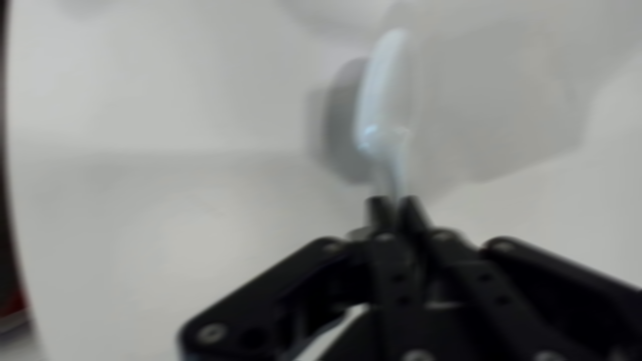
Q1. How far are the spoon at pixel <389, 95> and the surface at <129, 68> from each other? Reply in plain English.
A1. Best guess: 11.8 cm.

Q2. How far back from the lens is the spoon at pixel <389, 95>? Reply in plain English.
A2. 17.0 cm from the camera.

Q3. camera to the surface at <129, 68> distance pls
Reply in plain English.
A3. Roughly 16.6 cm.

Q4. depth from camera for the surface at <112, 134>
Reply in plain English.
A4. Estimated at 17.4 cm.

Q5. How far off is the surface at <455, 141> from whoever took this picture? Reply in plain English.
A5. Roughly 18.1 cm from the viewpoint.

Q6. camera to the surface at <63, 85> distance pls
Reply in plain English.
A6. Depth: 16.7 cm.

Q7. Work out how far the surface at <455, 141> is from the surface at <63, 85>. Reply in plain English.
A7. Straight line: 18.4 cm.

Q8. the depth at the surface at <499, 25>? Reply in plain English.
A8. 16.5 cm, roughly.

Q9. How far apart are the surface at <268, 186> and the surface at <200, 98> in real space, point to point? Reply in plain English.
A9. Approximately 5.3 cm.

